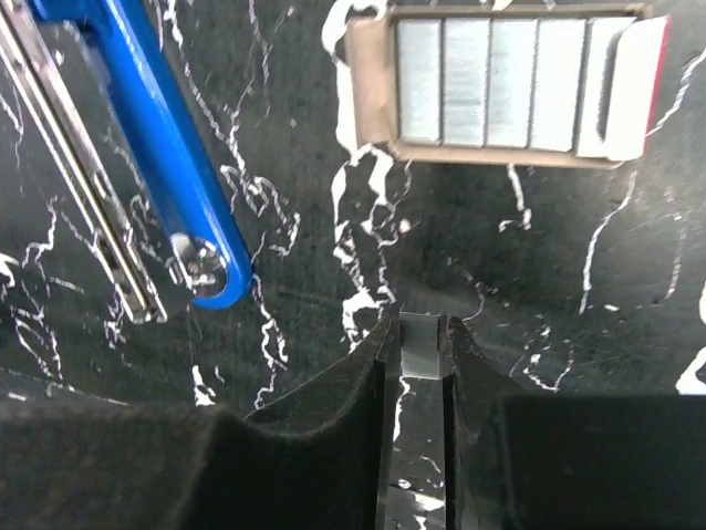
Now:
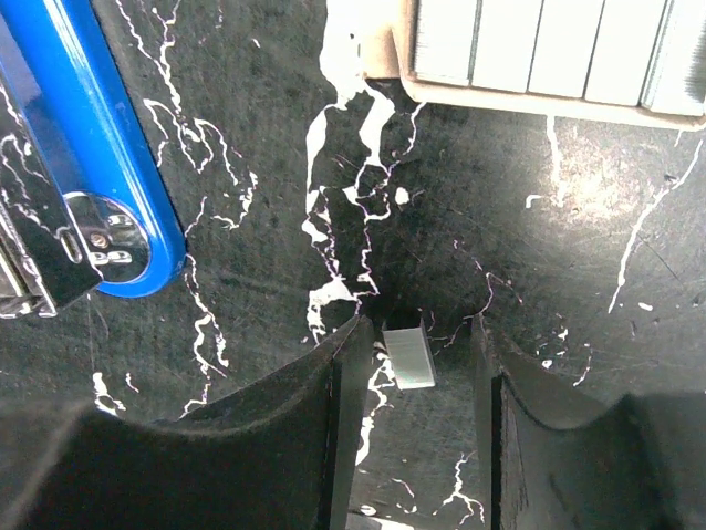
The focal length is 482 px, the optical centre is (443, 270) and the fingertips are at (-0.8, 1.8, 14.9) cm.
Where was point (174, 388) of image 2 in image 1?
[249, 379]
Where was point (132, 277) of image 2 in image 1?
[216, 293]
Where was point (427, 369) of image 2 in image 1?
[436, 362]
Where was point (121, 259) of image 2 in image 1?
[208, 280]
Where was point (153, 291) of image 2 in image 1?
[231, 303]
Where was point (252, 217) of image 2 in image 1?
[298, 246]
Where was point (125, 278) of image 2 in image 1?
[211, 294]
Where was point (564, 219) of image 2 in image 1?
[532, 239]
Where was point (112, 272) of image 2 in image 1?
[202, 290]
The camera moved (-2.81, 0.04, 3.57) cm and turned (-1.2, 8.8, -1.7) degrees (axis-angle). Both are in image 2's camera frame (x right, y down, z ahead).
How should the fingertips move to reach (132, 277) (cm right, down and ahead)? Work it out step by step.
Same point in image 1: (216, 293)
Lens distortion: small, but the point shifts too little to triangulate reliably
Estimated depth ≈ 13.9 cm
Right of the camera = (x − centre x) × depth ÷ focal length = (132 − 443) × 13.9 ÷ 482 = -9.0 cm
Down from the camera = (y − centre y) × depth ÷ focal length = (277 − 270) × 13.9 ÷ 482 = 0.2 cm
From the fingertips = (right, down, depth) − fingertips = (-9.0, 0.2, 13.9) − (-0.8, 1.8, 14.9) = (-8.2, -1.6, -1.0) cm
Is that point where the fingertips would close? no
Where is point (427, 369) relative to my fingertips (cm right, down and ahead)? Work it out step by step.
Same point in image 1: (436, 362)
Lens distortion: small
Without the rotation = (436, 362) rotated by (1.2, -8.8, 1.7) degrees = (359, 351)
Shift in x = 359 − 427 = -68 px
Pixels from centre = 359 − 443 = -84 px
Depth = (focal length × move right − pixels from centre × move ahead) ÷ shift = (482 × (-2.81) − (-84) × 3.57) ÷ (-68) = (-1354.42 − (-299.88)) ÷ (-68) = -1054.54 ÷ (-68) = 15.5 cm
Right of the camera = (x − centre x) × depth ÷ focal length = (427 − 443) × 15.5 ÷ 482 = -0.5 cm
Down from the camera = (y − centre y) × depth ÷ focal length = (369 − 270) × 15.5 ÷ 482 = 3.2 cm
From the fingertips = (right, down, depth) − fingertips = (-0.5, 3.2, 15.5) − (-0.8, 1.8, 14.9) = (0.3, 1.4, 0.6) cm
Is that point where the fingertips would close? maybe
